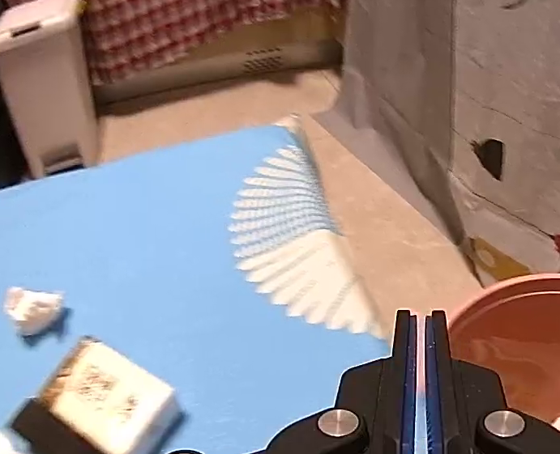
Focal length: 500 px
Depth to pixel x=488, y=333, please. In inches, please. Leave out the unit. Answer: 14.7
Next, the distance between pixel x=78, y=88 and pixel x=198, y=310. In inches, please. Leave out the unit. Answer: 30.0
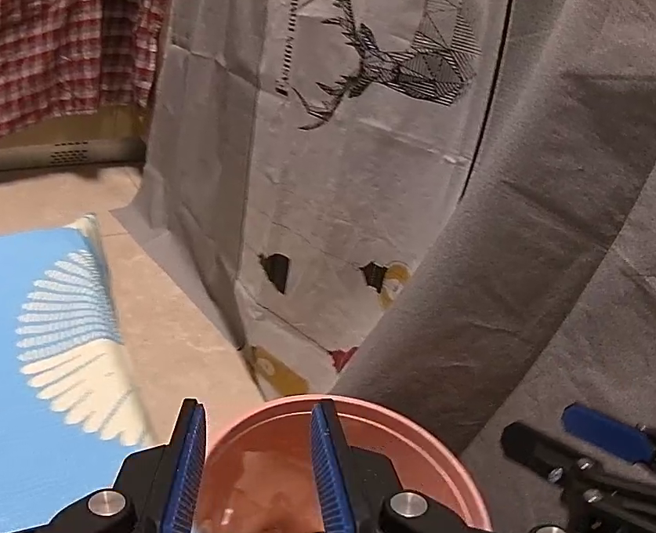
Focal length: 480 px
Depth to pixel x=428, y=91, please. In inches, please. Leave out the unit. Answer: 16.7
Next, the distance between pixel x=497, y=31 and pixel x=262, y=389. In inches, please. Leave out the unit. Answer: 23.6
